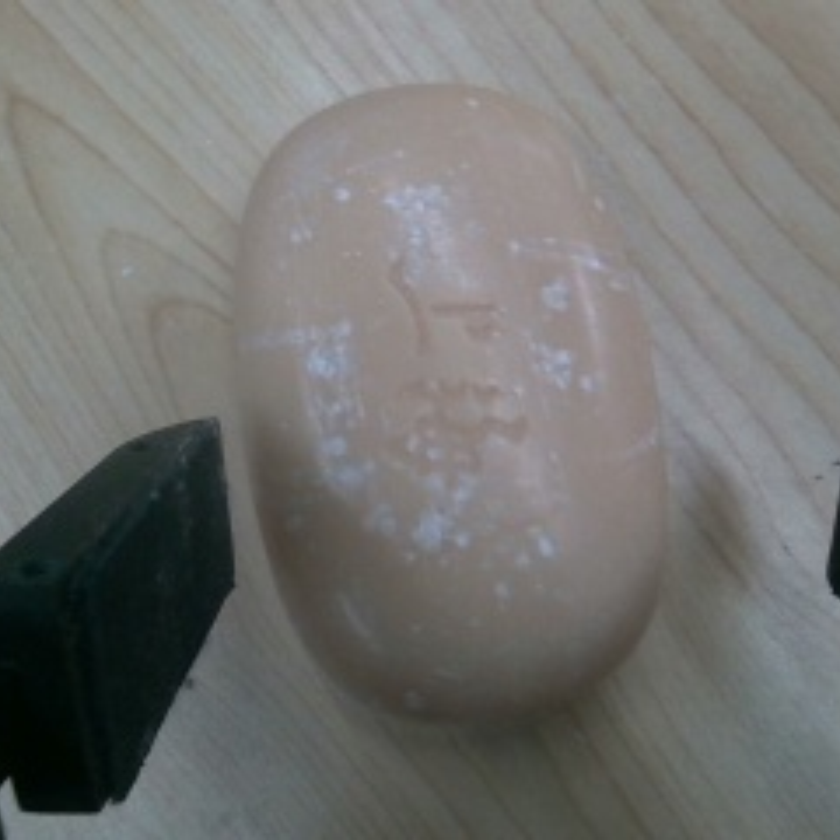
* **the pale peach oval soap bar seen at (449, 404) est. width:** 5.5 cm
